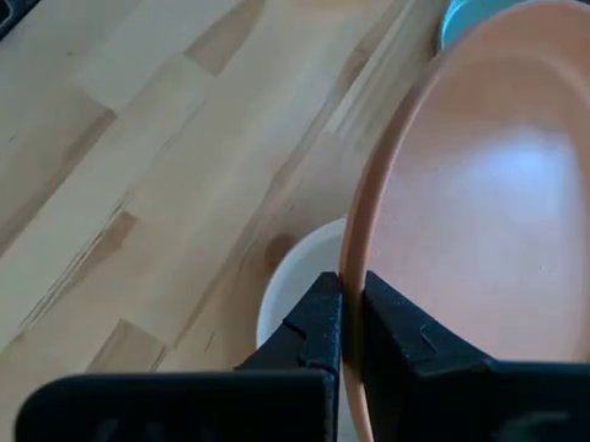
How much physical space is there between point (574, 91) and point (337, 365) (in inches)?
6.42

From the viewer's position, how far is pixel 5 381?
0.857 ft

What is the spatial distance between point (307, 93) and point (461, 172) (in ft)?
0.734

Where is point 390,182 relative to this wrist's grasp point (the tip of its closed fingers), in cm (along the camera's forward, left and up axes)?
(1.4, -1.5, 3.1)

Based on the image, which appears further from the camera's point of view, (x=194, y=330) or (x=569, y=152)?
(x=194, y=330)

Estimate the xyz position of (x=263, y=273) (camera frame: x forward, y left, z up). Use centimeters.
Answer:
(30.7, 2.4, -4.0)

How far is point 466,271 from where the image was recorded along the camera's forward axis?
5.53 inches

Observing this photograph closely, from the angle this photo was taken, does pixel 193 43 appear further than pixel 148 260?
Yes

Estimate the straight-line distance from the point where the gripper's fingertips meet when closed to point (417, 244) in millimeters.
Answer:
35

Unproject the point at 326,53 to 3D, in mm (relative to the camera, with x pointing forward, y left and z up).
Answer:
(346, -28, 146)

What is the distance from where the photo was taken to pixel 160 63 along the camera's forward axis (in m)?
0.313

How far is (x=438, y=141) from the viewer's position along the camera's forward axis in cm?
13.1

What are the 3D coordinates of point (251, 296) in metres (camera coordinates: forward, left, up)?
(0.303, 0.033, -0.057)

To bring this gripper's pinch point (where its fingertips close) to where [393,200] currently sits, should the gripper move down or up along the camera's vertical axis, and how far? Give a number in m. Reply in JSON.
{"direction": "up", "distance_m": 0.025}

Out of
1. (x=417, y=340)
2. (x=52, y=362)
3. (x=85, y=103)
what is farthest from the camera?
(x=85, y=103)

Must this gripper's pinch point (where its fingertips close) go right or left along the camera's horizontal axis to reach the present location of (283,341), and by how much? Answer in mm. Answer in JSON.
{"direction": "left", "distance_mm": 17}

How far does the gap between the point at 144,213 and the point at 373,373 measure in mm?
250

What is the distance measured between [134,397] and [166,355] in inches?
10.70

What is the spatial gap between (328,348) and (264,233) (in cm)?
24.8

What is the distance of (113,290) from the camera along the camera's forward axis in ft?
0.928

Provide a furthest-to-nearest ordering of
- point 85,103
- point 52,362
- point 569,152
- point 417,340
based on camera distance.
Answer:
point 85,103 → point 52,362 → point 569,152 → point 417,340

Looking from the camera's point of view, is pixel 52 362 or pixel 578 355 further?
pixel 52 362

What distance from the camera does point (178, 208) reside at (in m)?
0.300

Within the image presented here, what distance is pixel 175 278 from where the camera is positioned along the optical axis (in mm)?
293

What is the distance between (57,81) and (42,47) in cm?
2.8

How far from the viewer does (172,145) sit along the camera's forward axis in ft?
1.004

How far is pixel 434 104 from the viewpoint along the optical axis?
0.128 m
